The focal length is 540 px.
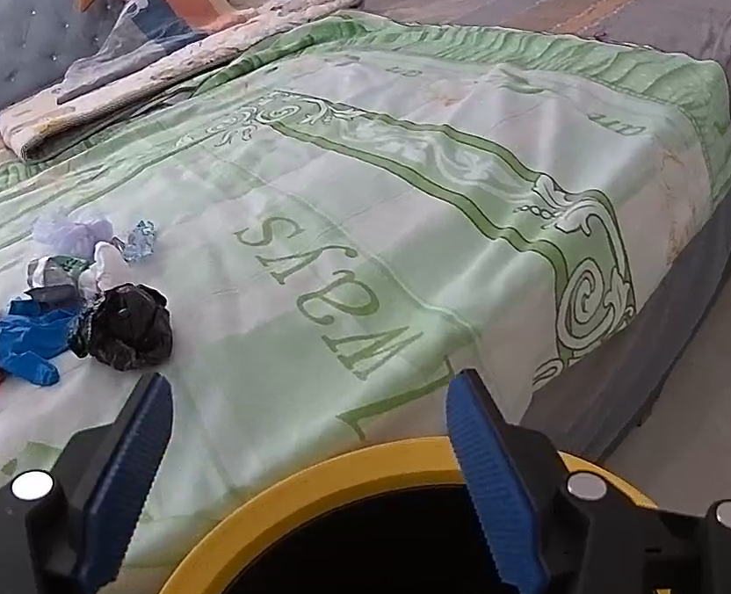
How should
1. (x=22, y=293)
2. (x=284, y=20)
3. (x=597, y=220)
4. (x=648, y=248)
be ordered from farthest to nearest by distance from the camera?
(x=284, y=20) → (x=22, y=293) → (x=648, y=248) → (x=597, y=220)

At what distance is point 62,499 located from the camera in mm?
74

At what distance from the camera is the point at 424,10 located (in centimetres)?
113.4

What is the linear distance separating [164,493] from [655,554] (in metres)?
0.281

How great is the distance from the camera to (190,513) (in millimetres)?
272

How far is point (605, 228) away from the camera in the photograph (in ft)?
1.322

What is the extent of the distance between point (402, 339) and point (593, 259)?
170 mm

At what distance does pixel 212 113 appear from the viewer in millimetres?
829

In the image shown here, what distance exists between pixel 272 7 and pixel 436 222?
1250 mm

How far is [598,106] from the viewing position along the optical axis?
53.4 cm

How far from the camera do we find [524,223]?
415mm

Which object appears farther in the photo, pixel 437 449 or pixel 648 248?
pixel 648 248

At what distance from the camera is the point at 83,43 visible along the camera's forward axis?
6.045ft

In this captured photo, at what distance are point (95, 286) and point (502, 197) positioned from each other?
0.361 meters

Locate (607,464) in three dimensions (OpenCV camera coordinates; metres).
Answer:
(0.392, 0.275, 0.782)

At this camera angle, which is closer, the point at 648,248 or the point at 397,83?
the point at 648,248

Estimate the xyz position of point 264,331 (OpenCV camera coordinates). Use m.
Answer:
(-0.071, 0.025, 0.380)

